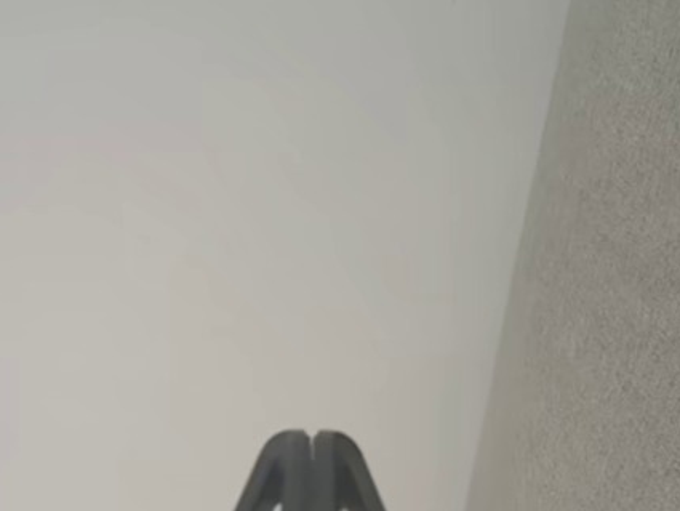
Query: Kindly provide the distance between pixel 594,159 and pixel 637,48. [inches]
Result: I get 1.9 inches.
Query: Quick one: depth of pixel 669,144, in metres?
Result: About 0.249 metres from the camera.
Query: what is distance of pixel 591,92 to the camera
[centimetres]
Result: It's about 32.2 centimetres away.
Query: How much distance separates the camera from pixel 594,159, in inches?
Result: Its depth is about 12.3 inches.
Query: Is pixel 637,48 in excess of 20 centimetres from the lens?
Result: Yes
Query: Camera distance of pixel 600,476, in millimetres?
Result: Approximately 285 millimetres.
